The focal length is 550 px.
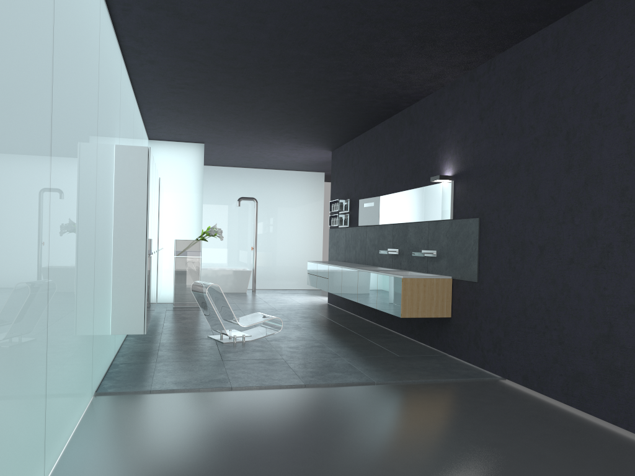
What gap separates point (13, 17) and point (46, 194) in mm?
1031

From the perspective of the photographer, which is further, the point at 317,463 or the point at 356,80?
the point at 356,80

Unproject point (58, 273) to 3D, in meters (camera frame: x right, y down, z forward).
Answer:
(-1.68, 0.15, 3.57)

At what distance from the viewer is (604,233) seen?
483 cm

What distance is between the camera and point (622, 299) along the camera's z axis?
15.2 feet

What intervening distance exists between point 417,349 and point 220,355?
2798 mm

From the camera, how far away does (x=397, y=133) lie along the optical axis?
31.3ft

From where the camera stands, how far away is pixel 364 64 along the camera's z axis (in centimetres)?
703

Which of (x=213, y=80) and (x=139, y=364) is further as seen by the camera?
(x=213, y=80)

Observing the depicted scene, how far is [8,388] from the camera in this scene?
257 cm

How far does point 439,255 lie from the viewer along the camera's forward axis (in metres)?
7.86

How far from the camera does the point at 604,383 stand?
4.80 metres

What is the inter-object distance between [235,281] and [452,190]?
9.46 m

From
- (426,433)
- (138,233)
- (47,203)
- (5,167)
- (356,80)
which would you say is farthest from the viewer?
(356,80)

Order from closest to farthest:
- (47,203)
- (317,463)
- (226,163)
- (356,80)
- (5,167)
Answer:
(5,167) → (47,203) → (317,463) → (356,80) → (226,163)

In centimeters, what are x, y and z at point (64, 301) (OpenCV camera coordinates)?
(-174, 36, 379)

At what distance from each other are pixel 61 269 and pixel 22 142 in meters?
1.20

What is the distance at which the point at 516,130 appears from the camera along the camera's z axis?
6.15m

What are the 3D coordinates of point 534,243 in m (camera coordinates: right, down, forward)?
(2.28, -0.06, 5.79)

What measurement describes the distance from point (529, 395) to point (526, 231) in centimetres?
172

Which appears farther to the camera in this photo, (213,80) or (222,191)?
(222,191)

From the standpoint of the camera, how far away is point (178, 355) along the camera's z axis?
707cm

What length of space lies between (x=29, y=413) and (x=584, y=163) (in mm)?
4857
